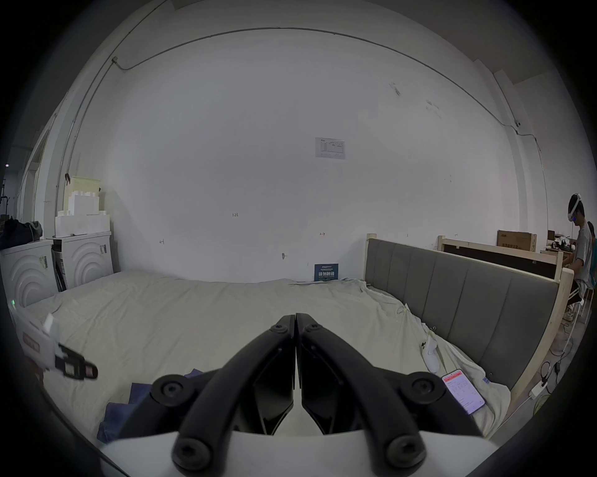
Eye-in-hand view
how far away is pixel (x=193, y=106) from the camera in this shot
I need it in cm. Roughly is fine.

102 centimeters

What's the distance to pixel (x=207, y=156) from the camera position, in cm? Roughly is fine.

109 centimeters

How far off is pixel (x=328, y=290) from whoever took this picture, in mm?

996 millimeters

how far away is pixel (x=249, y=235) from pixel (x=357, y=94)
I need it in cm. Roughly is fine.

149 centimeters

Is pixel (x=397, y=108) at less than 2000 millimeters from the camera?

yes

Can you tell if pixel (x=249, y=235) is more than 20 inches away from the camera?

yes

